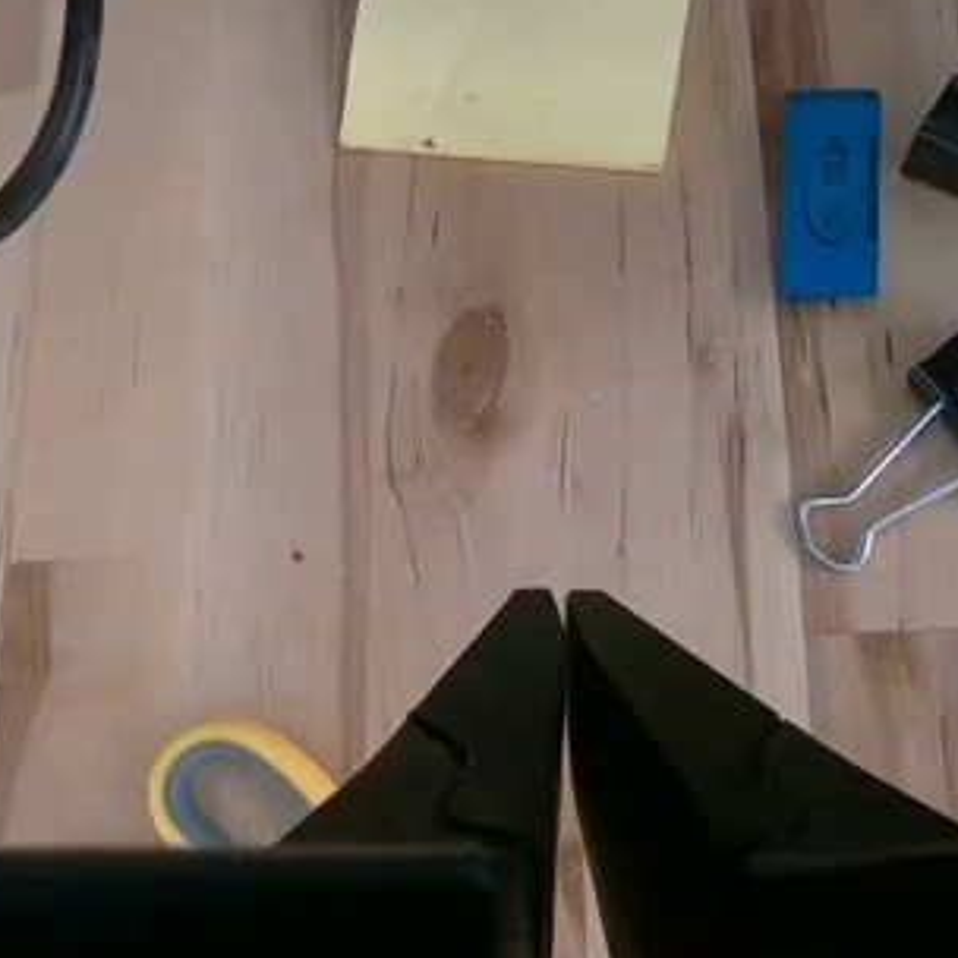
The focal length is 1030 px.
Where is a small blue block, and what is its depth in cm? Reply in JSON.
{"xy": [830, 115], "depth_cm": 21.4}
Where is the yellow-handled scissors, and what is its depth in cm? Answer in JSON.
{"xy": [222, 745], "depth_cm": 20.6}
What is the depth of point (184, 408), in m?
0.236
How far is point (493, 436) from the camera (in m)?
0.219
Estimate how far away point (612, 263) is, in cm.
22.3
